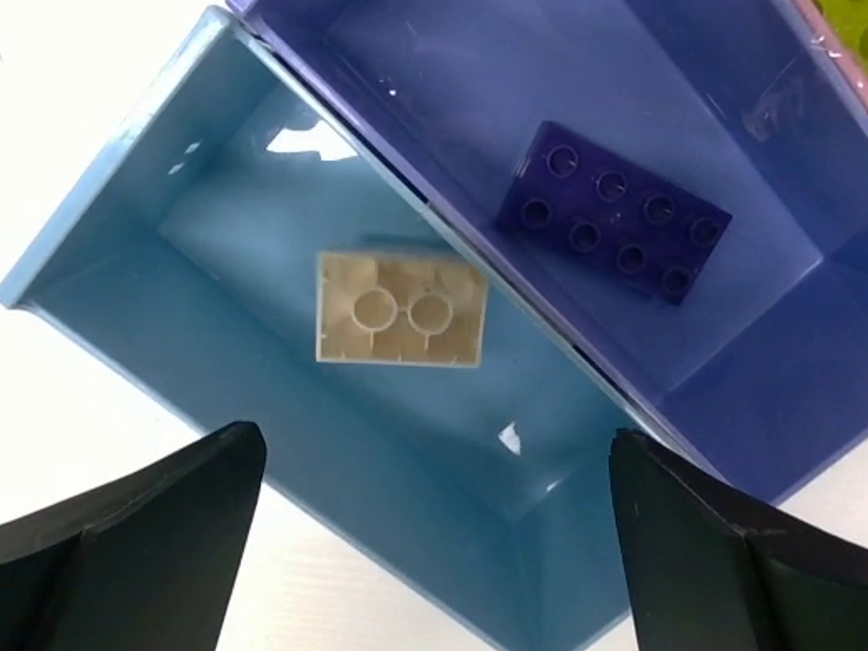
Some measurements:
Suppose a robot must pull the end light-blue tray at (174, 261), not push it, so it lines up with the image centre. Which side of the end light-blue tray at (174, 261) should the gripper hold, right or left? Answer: right
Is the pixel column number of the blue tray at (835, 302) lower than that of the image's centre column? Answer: no
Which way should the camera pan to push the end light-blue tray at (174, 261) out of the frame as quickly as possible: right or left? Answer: right
